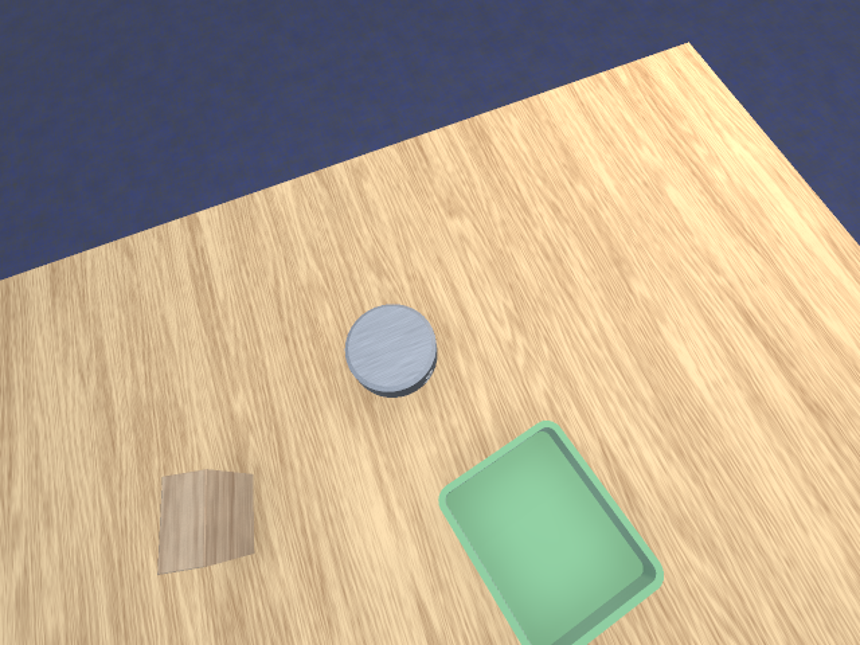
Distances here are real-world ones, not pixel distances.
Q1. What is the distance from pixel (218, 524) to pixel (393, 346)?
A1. Around 19.6 centimetres

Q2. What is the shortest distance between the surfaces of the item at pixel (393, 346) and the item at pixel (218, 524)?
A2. Around 12.6 centimetres

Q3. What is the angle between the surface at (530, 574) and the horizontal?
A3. Around 0°

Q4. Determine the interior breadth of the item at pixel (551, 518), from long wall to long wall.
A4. Around 10.9 centimetres

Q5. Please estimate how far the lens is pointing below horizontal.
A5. Around 69°

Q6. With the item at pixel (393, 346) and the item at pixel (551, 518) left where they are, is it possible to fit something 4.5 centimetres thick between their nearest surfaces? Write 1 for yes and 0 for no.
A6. 1

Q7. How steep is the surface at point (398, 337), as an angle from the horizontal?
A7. Around 0°

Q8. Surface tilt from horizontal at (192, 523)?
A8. Around 0°

